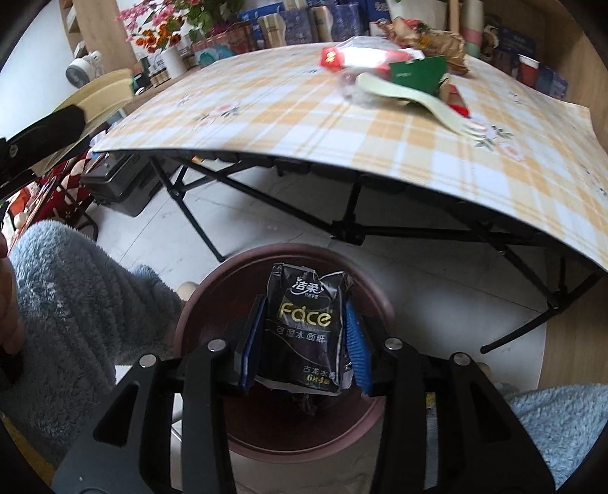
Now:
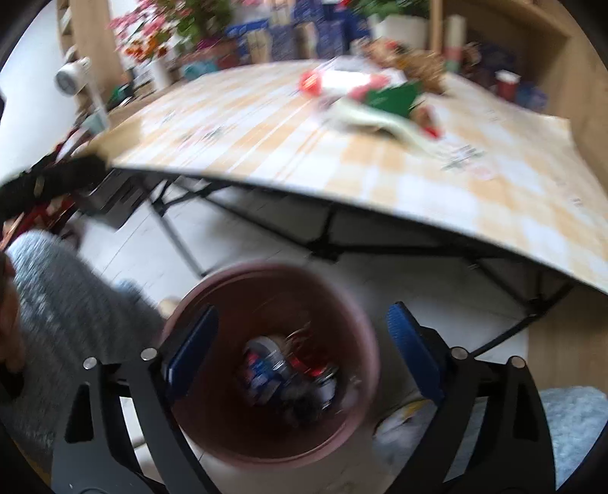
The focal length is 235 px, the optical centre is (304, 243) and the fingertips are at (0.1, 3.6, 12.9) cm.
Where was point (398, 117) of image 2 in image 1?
[424, 93]
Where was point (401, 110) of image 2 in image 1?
[426, 86]
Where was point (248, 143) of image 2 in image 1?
[267, 119]
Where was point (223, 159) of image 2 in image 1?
[241, 135]
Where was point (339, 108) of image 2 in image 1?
[361, 84]
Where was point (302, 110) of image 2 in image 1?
[322, 87]
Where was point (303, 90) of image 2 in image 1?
[323, 66]
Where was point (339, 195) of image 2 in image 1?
[369, 168]
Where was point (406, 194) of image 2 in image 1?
[438, 170]
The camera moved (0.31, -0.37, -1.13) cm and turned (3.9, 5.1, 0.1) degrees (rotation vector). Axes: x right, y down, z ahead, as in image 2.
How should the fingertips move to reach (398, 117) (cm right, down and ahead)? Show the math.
In image 1: (424, 93)
Lens distortion: too large to triangulate
Depth ≈ 16.9 cm
Right of the camera ≈ 8.1 cm
Down from the camera ≈ -10.9 cm
From the fingertips = (right, down, depth) − fingertips = (8.1, -10.9, 16.9) − (0.1, 3.6, 12.9) = (8.0, -14.5, 4.0) cm
Between the fingers? no
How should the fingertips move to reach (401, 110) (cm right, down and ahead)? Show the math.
In image 1: (426, 86)
Lens distortion: too large to triangulate
Depth ≈ 16.4 cm
Right of the camera ≈ 8.2 cm
Down from the camera ≈ -11.3 cm
From the fingertips = (right, down, depth) − fingertips = (8.2, -11.3, 16.4) − (0.1, 3.6, 12.9) = (8.1, -14.9, 3.5) cm
Between the fingers? no
